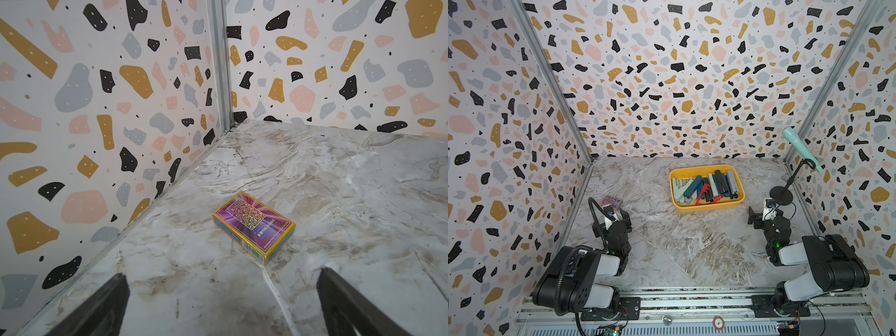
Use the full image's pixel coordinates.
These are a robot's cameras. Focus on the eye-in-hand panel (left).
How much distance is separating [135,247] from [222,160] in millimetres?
217

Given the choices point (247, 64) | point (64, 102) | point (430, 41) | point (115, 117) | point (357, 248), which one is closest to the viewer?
point (357, 248)

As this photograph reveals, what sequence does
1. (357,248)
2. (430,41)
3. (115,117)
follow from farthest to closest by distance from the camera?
(430,41) → (115,117) → (357,248)

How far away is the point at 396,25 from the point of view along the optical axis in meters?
0.339

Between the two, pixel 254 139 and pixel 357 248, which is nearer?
pixel 357 248

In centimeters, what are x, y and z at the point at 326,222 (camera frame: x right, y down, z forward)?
(13.3, 6.6, 24.6)

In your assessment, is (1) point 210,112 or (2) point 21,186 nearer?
(2) point 21,186

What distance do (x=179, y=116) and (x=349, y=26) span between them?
1.196 ft

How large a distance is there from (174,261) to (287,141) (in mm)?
325

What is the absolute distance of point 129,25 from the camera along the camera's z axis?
29.4 centimetres

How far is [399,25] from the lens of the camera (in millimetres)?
338

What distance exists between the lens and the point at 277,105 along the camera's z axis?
49.7 cm

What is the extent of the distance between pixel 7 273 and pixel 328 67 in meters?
0.605

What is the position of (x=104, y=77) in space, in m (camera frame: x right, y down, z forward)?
(-0.175, -0.124, 0.275)

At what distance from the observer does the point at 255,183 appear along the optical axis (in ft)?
1.049

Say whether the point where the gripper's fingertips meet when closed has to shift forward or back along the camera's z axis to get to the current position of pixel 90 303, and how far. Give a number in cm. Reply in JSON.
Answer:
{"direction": "back", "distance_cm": 2.2}

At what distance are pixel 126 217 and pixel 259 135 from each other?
33.1 centimetres

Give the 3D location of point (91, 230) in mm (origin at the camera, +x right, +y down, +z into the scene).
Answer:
(-209, 93, 289)

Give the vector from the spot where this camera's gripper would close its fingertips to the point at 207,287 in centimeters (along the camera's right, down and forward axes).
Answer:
(-1.5, 6.5, 10.2)

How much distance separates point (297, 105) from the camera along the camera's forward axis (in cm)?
47.6

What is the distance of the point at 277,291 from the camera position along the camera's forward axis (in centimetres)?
18.7

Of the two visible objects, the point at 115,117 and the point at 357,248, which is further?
the point at 115,117

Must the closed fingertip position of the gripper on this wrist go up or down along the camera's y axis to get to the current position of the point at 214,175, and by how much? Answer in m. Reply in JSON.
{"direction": "up", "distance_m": 0.039}

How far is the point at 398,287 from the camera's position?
0.179 meters

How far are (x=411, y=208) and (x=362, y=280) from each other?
13.5 centimetres

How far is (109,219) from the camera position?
311mm

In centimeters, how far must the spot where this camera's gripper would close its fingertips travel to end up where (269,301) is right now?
12.0
